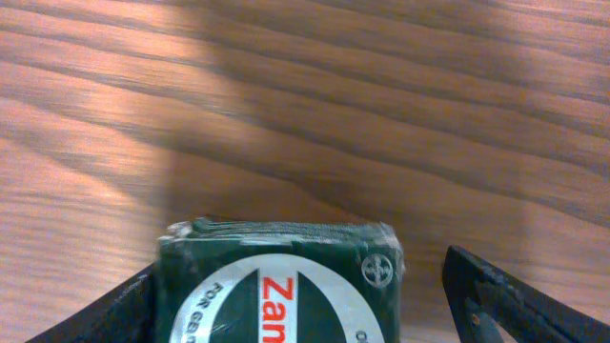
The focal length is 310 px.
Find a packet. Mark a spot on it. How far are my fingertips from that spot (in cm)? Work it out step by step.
Where the fingertips would meet: at (301, 283), depth ≈ 9.5 cm
Packet: at (265, 282), depth ≈ 7.4 cm
Ahead = object depth - fingertip depth = 7.4 - 9.5 = -2.1 cm
Right of the fingertips ≈ -0.9 cm
Down from the fingertips ≈ -0.8 cm
Straight-line distance = √(ahead² + right² + down²) = √((-2.1)² + (-0.9)² + (-0.8)²) = 2.4 cm
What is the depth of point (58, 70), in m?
0.11
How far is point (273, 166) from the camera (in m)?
0.10
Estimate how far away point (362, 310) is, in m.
0.07
